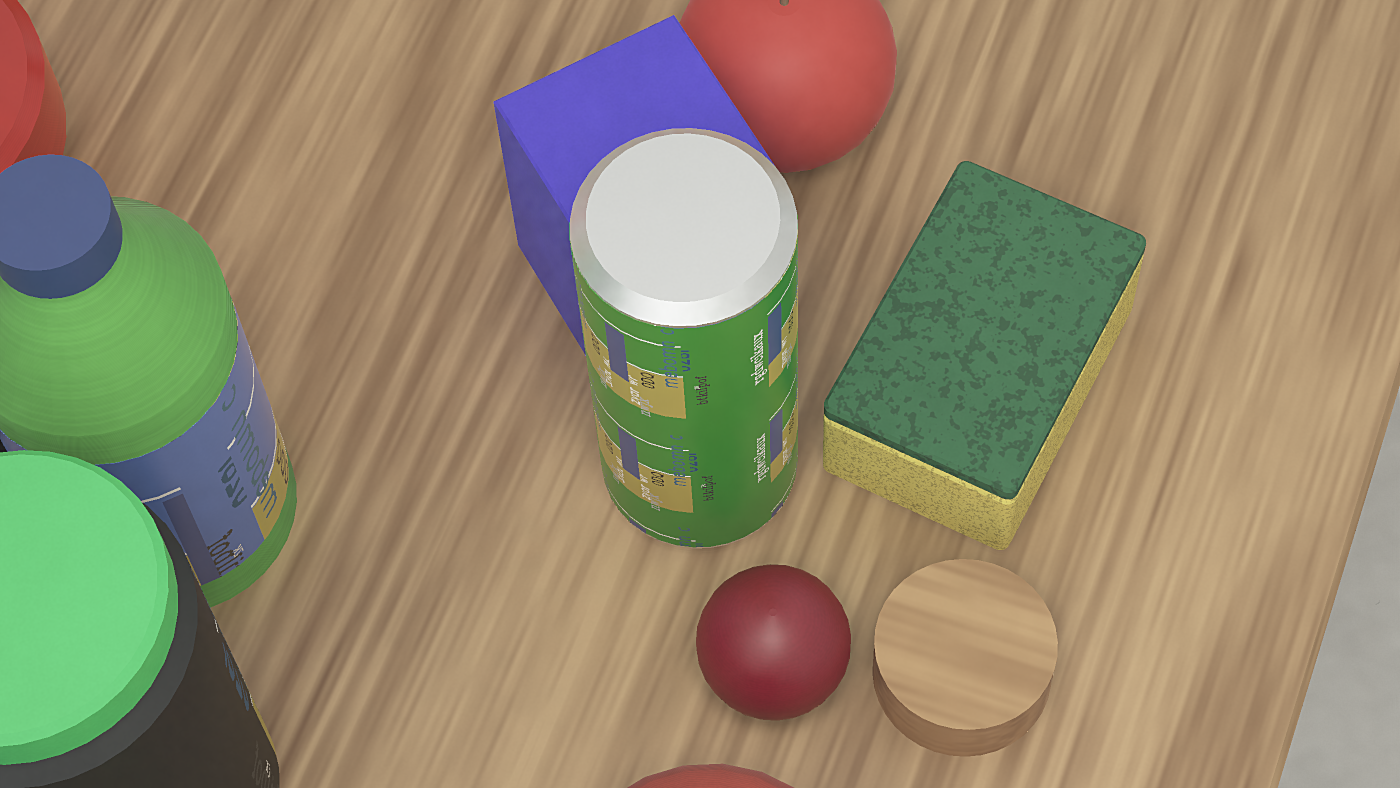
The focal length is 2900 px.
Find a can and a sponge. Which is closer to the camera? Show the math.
Can: at (690, 332), depth ≈ 66.2 cm
Sponge: at (981, 354), depth ≈ 75.6 cm
Compare the depths: 66.2 < 75.6
Answer: can
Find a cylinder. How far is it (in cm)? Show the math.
Pixel: (964, 657)
Endpoints: (955, 755), (973, 560)
Size in the image = sqrt((973 - 955)^2 + (755 - 560)^2) = 196 px
True size ≈ 5.0 cm
Depth = focal length * true size / size in the image = 2900 * 5.0 / 196 = 74.0 cm
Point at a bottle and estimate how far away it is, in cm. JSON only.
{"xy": [138, 366], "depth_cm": 67.0}
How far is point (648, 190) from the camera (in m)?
0.67
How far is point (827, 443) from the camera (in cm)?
76.8
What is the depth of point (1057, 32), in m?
0.85
